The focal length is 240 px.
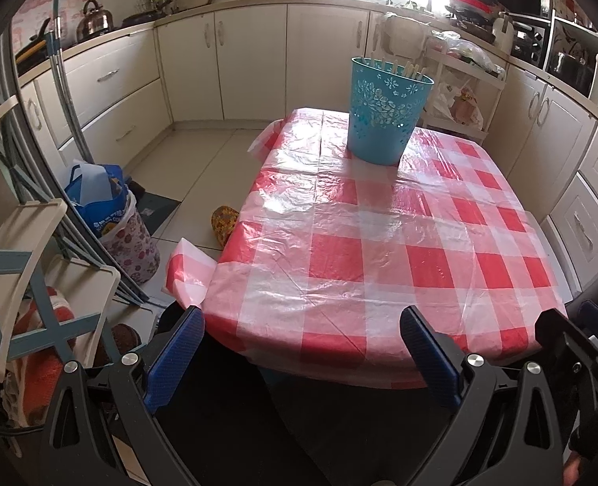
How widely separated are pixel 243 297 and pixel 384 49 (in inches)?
45.71

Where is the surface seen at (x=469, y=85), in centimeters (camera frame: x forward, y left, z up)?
(75.7, -81.5, 74.6)

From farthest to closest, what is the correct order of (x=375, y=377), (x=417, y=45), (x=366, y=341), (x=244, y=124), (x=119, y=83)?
(x=244, y=124), (x=119, y=83), (x=417, y=45), (x=375, y=377), (x=366, y=341)

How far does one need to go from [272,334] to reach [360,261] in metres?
0.117

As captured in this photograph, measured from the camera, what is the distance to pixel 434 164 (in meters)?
0.391

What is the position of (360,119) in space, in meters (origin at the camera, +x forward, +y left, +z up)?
(0.329, -0.093, 0.189)

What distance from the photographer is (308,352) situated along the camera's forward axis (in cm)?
19.8

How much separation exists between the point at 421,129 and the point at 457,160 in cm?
12.9

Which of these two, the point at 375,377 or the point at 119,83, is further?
the point at 119,83

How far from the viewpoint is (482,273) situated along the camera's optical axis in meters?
0.242

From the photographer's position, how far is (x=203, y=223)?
850mm

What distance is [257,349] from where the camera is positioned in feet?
0.680

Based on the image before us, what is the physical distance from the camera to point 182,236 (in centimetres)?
81.0

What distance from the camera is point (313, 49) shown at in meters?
0.867

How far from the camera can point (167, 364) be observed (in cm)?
7.6

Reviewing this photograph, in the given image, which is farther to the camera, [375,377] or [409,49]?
[409,49]

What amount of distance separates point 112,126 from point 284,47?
897mm

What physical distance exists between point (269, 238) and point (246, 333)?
105 mm

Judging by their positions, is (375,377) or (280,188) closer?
(375,377)

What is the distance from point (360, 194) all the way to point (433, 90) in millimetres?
796

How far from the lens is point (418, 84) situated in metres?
0.245

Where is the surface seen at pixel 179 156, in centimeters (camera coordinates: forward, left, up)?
(111.9, 63.4, 45.5)

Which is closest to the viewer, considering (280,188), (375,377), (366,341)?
(366,341)
